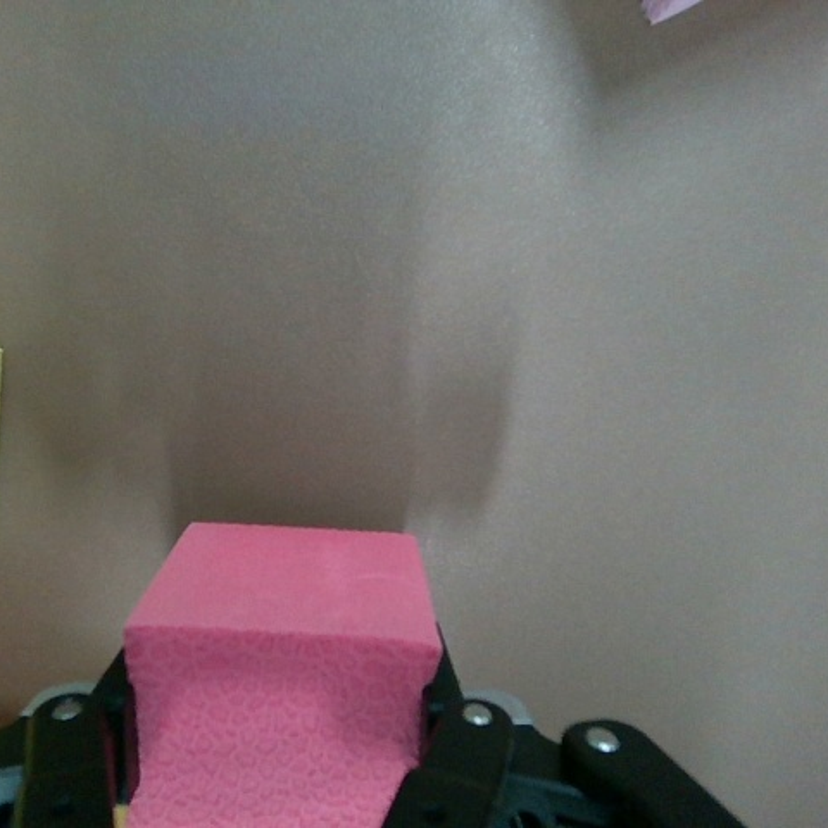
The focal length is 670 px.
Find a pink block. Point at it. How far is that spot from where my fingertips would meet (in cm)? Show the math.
Where the fingertips would meet: pixel (289, 674), depth ≈ 16.4 cm
Pink block: pixel (285, 646), depth ≈ 12.3 cm
Forward = object depth - fingertip depth = 12.3 - 16.4 = -4.1 cm
Right of the fingertips ≈ 0.2 cm
Down from the fingertips ≈ -2.1 cm
Total distance = √(forward² + right² + down²) = √((-4.1)² + 0.2² + (-2.1)²) = 4.6 cm
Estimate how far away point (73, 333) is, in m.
0.189
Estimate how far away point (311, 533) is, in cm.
17.6
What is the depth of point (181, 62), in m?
0.176
